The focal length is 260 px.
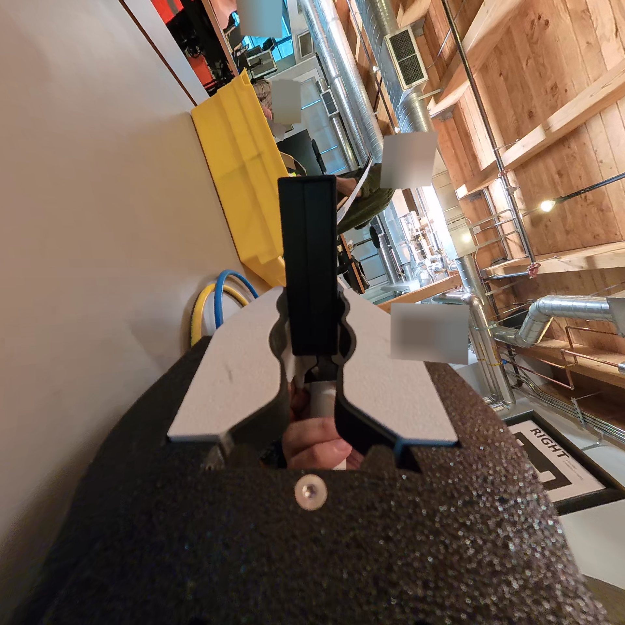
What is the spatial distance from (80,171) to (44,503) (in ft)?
0.486

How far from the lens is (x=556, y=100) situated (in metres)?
2.495

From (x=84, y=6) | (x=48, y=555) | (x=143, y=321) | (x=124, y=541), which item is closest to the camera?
(x=124, y=541)

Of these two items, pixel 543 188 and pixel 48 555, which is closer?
pixel 48 555

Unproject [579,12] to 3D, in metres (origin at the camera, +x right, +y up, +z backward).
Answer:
(2.118, 2.382, -2.082)

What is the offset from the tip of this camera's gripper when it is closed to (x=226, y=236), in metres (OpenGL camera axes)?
(-0.111, 0.088, -0.197)

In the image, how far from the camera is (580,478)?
568 millimetres

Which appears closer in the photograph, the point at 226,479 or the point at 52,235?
the point at 226,479

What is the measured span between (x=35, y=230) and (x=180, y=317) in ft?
0.264

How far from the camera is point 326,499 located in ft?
0.160

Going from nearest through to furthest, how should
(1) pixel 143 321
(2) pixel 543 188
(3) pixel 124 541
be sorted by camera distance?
(3) pixel 124 541
(1) pixel 143 321
(2) pixel 543 188

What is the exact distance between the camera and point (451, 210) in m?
3.555

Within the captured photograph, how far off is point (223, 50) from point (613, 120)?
10.022 feet

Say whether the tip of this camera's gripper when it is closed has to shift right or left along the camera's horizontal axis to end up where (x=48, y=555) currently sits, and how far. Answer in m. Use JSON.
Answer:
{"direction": "left", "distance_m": 0.065}

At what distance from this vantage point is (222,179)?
372 millimetres

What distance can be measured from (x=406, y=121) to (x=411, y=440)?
4.466 meters

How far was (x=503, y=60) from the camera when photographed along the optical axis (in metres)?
2.845

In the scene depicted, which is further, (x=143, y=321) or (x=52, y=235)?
(x=143, y=321)

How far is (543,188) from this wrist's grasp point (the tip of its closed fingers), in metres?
4.099

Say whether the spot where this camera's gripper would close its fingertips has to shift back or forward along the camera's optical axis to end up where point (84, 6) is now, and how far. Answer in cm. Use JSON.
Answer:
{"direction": "forward", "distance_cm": 6.4}

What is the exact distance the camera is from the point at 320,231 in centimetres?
11.3

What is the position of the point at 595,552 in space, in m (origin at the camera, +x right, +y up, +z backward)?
(2.117, -1.798, -1.964)

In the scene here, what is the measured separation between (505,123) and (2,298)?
444.4 centimetres

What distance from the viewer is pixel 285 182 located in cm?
10.7

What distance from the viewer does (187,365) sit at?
81mm

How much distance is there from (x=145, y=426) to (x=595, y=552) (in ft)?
11.090

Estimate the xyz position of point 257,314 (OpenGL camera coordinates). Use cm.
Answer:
(-2.2, -0.1, -10.5)
